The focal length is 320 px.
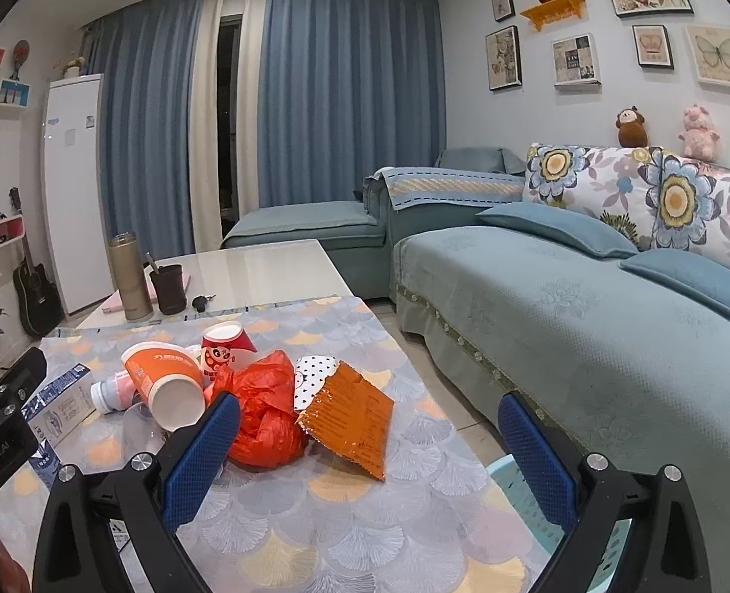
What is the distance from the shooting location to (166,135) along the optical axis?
1760 mm

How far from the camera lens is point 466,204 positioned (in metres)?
1.214

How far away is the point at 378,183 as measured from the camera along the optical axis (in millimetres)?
1345

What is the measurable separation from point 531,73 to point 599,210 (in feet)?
3.644

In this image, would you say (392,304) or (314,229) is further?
(392,304)

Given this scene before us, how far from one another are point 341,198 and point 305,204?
276 millimetres

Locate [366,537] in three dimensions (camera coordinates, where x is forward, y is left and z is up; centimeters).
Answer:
(18.1, 0.1, -17.5)

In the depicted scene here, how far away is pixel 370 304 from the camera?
1579mm

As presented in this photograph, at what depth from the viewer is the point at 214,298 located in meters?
0.656

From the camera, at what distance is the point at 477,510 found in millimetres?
194

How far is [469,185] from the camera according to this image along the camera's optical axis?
4.054ft

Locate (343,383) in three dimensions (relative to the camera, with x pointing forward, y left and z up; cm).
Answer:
(29.3, 2.1, -8.3)

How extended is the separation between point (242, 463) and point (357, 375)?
0.147 m

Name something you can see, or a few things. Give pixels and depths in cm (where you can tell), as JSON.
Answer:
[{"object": "orange foil packet", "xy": [356, 420], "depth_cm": 26.4}, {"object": "red plastic bag", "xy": [264, 412], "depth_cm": 25.6}, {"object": "light blue basket", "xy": [521, 490]}, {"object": "orange cup", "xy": [167, 381], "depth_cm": 21.4}]

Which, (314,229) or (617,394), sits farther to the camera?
(314,229)

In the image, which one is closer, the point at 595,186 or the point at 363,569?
the point at 363,569

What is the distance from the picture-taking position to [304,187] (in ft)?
7.340

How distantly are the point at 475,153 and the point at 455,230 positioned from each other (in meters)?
1.076
